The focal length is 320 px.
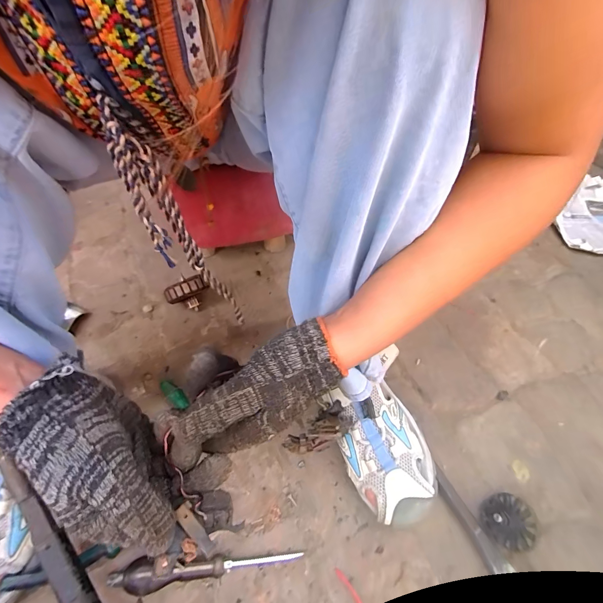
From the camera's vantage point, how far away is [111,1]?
0.125 metres

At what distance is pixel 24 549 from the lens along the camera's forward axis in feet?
1.093

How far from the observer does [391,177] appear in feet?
0.630

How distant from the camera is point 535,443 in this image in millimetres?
444

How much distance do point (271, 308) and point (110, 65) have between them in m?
0.469

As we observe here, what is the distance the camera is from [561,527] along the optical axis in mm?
377

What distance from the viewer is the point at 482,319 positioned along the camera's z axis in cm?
59.1

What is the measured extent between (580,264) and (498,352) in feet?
1.179

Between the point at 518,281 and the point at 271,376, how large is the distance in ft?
2.167

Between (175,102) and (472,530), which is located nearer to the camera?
(175,102)

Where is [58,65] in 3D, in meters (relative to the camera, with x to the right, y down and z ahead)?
(-0.124, -0.120, 0.163)

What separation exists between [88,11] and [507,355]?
0.637m

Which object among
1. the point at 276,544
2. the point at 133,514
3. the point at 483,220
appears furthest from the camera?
the point at 276,544

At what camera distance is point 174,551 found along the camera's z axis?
20.0cm

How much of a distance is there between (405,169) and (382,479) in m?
0.342

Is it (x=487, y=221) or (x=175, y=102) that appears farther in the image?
(x=487, y=221)

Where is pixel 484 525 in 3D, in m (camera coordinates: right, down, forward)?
(0.219, 0.268, 0.383)

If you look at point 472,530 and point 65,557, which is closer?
point 65,557

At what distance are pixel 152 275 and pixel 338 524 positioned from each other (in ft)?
1.746

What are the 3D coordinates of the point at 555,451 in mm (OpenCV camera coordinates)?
(346, 205, 437)

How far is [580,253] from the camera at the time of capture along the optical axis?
0.717m

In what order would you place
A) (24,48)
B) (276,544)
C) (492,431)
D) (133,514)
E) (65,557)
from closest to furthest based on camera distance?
(24,48), (133,514), (65,557), (276,544), (492,431)

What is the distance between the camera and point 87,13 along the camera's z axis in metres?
0.128
